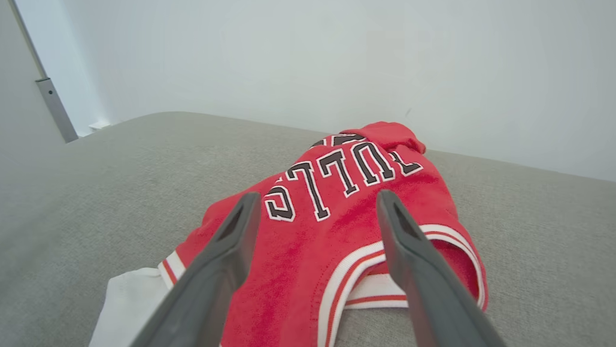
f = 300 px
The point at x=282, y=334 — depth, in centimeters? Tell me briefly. In camera coordinates, the point at x=282, y=334 has a depth of 18.0 centimeters.
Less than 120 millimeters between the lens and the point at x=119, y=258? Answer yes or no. No.
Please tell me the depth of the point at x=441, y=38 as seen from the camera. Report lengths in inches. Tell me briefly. The point at x=441, y=38 lies at roughly 19.2 inches from the camera.
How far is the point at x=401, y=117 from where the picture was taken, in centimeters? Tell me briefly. Looking through the camera, the point at x=401, y=117 is about 58.5 centimeters away.
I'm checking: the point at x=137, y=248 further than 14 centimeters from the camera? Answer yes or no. Yes.
